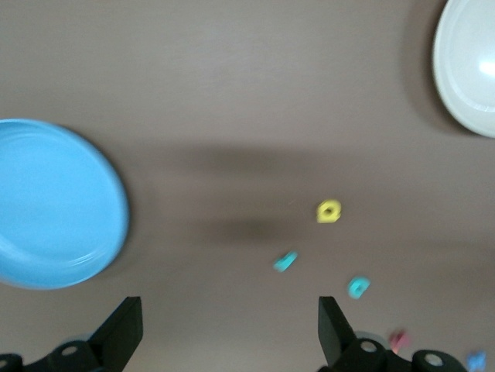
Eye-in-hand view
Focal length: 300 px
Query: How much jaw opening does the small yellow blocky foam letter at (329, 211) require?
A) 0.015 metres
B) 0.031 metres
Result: B
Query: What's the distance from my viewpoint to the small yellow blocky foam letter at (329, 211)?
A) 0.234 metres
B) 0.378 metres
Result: B
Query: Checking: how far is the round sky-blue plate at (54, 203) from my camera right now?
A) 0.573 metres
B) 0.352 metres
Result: B
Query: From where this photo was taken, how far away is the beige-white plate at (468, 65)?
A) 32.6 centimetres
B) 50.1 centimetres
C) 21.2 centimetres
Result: A
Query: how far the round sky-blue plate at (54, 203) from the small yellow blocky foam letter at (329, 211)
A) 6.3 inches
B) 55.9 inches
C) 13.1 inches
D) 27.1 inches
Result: C
